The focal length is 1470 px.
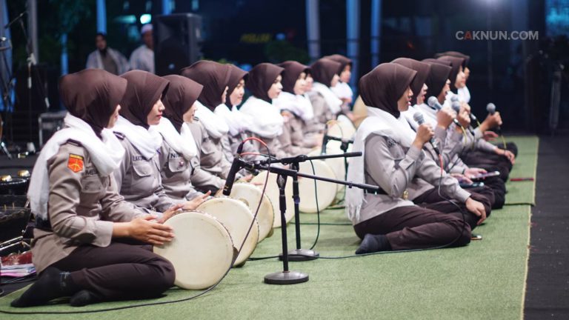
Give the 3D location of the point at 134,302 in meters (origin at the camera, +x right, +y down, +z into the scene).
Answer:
(-0.76, 0.72, 7.45)

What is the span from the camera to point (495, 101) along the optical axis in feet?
78.4

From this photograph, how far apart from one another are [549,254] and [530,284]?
4.40 ft

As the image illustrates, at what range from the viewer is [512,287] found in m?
7.62

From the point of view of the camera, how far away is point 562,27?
2284cm

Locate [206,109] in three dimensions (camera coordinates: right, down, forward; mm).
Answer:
(-568, -369, 10684)

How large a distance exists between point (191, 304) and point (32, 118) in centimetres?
1295

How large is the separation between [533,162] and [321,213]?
581 centimetres

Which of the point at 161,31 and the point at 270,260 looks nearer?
the point at 270,260

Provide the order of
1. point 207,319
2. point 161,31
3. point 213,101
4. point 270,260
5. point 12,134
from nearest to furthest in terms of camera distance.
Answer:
1. point 207,319
2. point 270,260
3. point 213,101
4. point 161,31
5. point 12,134

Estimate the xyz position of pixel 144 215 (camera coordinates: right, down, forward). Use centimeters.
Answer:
(-74, 29, 775)

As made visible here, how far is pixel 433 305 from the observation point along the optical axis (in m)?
7.10

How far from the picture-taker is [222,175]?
10677mm

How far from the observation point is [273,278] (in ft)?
26.6

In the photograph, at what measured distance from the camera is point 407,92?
9.61 m

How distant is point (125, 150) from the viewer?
8140 mm

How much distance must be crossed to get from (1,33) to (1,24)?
28 centimetres

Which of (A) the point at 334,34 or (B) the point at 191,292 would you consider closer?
(B) the point at 191,292

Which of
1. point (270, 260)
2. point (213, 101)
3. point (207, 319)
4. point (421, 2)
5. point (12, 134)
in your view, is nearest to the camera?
point (207, 319)

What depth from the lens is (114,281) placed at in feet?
24.0

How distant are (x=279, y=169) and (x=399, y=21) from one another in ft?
58.4

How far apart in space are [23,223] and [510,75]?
15.7 meters

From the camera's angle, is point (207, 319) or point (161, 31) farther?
point (161, 31)
